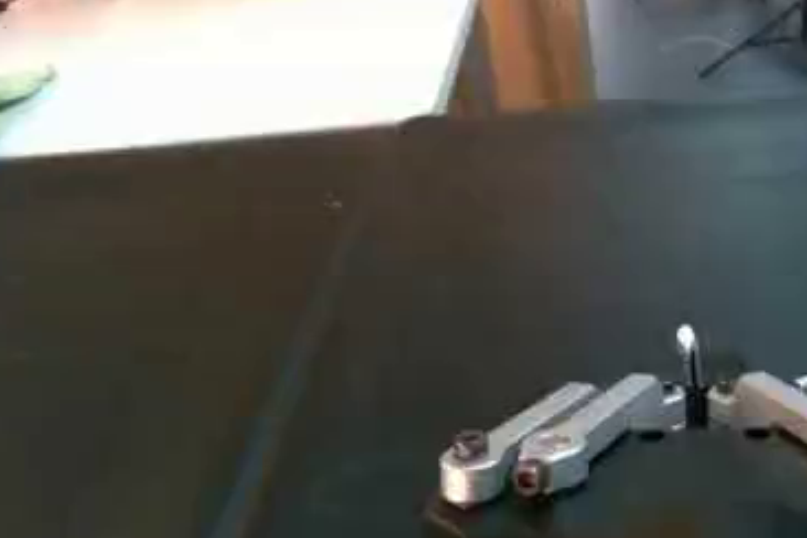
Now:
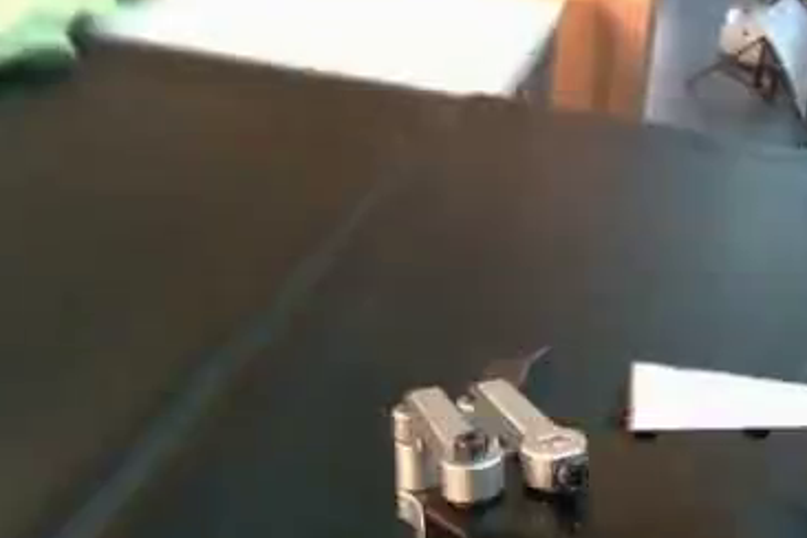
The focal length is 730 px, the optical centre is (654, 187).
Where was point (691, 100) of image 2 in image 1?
[635, 10]
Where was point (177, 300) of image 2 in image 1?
[148, 482]
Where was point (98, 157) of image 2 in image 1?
[21, 321]
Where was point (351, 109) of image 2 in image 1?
[282, 175]
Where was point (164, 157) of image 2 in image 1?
[94, 299]
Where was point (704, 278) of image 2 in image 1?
[695, 283]
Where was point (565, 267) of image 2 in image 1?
[549, 313]
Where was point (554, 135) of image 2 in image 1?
[503, 145]
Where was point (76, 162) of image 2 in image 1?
out of view
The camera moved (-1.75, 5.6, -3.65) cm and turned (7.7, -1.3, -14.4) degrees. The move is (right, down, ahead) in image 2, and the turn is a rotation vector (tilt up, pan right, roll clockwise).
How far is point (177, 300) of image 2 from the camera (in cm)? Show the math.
Same point in image 1: (148, 482)
Lens distortion: small
Without the rotation = (148, 482) rotated by (-7.7, 1.3, 14.4) degrees = (75, 453)
Shift in y = 453 - 300 = 153 px
Pixels from centre = 453 - 187 = 266 px
Depth = (focal length * move down - pixels from centre * move ahead) / shift = (730 * 5.6 - 266 * (-3.65)) / 153 = (4088 - (-970.9)) / 153 = 5058.9 / 153 = 33.1 cm
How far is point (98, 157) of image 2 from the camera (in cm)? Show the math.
Same point in image 1: (21, 321)
Lens distortion: small
Without the rotation = (21, 321) rotated by (-7.7, 1.3, 14.4) degrees = (12, 258)
Shift in y = 258 - 157 = 101 px
Pixels from centre = 258 - 187 = 71 px
Depth = (focal length * move down - pixels from centre * move ahead) / shift = (730 * 5.6 - 71 * (-3.65)) / 101 = (4088 - (-259.15)) / 101 = 4347.15 / 101 = 43.0 cm
